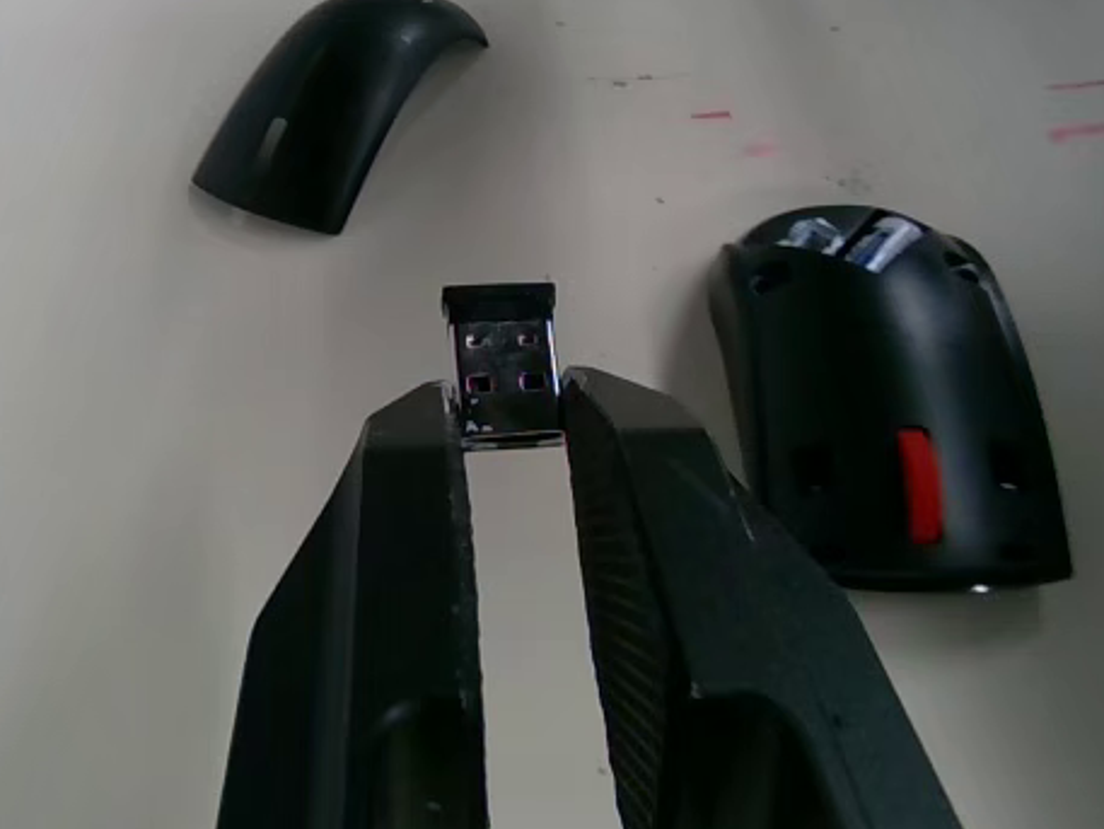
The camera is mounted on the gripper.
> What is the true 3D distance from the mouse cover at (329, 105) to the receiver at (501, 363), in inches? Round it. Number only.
8
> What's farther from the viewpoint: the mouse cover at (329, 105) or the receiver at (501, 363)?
mouse cover
